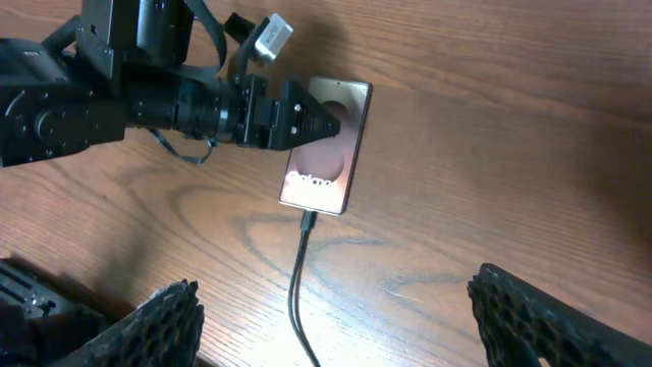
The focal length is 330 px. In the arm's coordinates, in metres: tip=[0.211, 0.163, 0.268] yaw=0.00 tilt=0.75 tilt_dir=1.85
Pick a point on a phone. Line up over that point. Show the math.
Phone: at (318, 178)
Spot straight below the gripper: (386, 286)
Offset right in the picture ≈ -0.074 m
Offset up in the picture ≈ 0.119 m
Picture right, in the arm's axes = (cos(yaw), sin(yaw)) = (cos(0.00), sin(0.00)) = (1.000, 0.000)
Picture up, in the arm's axes = (-sin(yaw), cos(yaw)) = (0.000, 1.000)
Move = offset right · picture right + offset up · picture up = -0.074 · (1.000, 0.000) + 0.119 · (0.000, 1.000) = (-0.074, 0.119) m
Goal = tip + move = (0.211, 0.163) + (-0.074, 0.119) = (0.137, 0.282) m
Length of the move = √((-0.074)² + 0.119²) = 0.140 m
Already lined up (within 0.02 m)? 0.140 ≥ 0.02, so no
